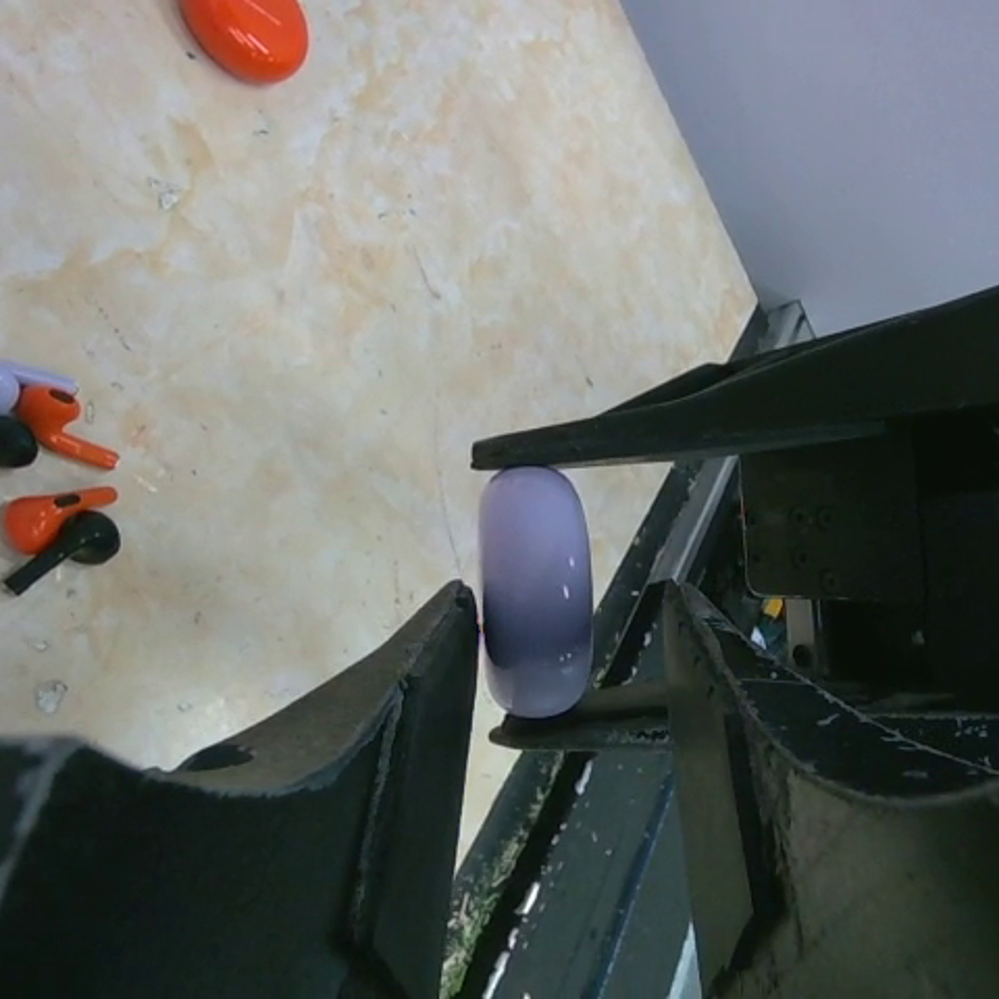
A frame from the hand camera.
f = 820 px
Estimate the physical length of the charging case from the picture.
Answer: 4.6 centimetres
Looking at the charging case, how wide is it?
Answer: 2.0 centimetres
Let me know the depth of the charging case.
Answer: 14.3 centimetres
